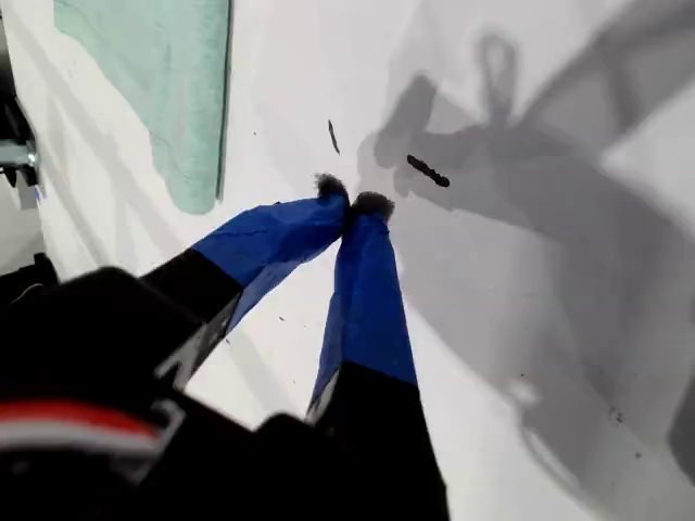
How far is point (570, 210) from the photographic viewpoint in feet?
0.445

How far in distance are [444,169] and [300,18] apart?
0.081m

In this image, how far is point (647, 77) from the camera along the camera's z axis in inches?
4.43

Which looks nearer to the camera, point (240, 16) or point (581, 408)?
point (581, 408)

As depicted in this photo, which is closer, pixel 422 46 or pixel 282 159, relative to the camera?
pixel 422 46

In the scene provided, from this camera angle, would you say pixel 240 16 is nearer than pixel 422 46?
No

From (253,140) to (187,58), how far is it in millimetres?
45

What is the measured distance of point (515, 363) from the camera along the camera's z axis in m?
0.167

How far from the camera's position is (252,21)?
0.707ft

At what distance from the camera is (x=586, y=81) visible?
0.122 metres

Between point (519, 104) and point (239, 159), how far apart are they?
158mm

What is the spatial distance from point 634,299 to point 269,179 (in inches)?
6.41

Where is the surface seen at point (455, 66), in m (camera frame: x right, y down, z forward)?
(0.031, -0.054, 0.148)

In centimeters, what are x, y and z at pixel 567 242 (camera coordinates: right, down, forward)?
(5.8, -0.5, 13.9)

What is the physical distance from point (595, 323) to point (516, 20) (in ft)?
0.261

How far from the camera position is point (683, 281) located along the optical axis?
0.121m

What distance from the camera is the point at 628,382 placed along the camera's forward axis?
139 mm

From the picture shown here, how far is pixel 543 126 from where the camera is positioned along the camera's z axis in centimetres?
13.4

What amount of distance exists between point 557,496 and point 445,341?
0.059 meters

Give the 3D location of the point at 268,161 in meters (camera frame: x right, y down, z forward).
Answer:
(-0.034, -0.045, 0.242)

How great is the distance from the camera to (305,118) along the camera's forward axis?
0.210 meters
